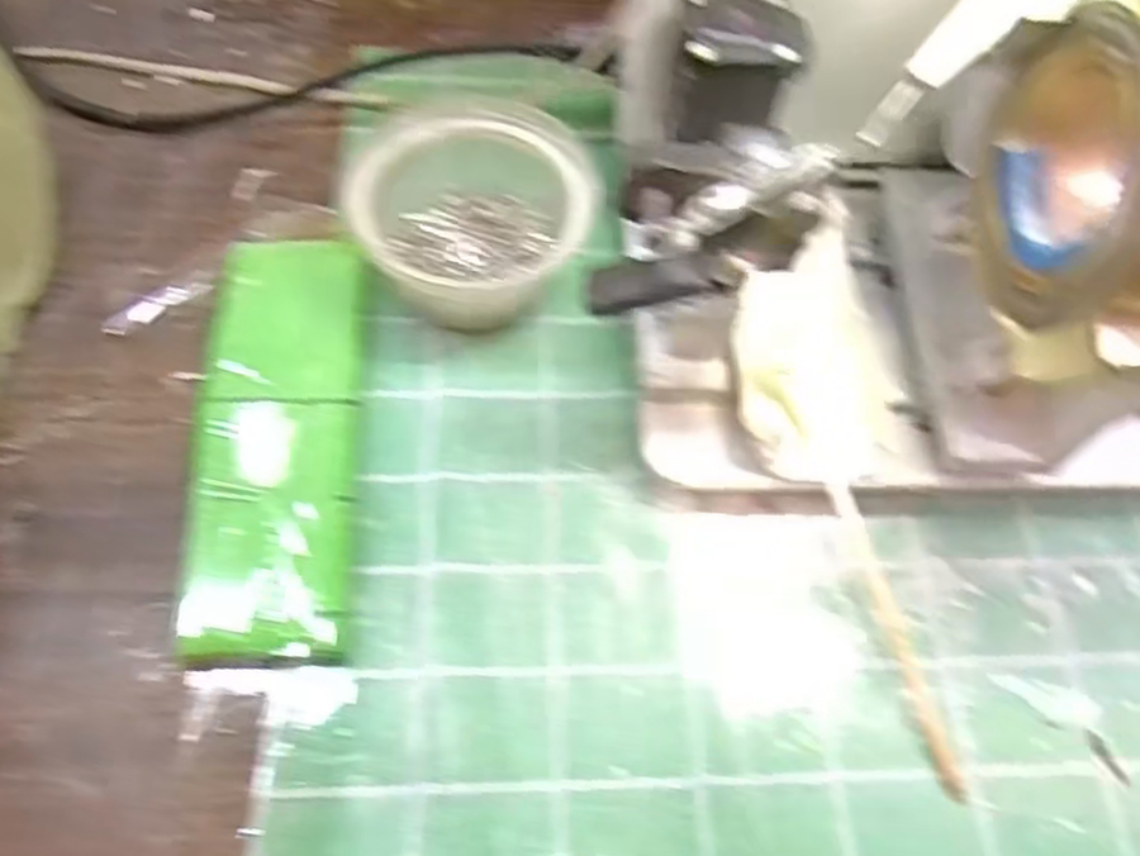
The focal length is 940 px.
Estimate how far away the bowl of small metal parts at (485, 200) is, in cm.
40.0
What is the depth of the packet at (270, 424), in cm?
36.7
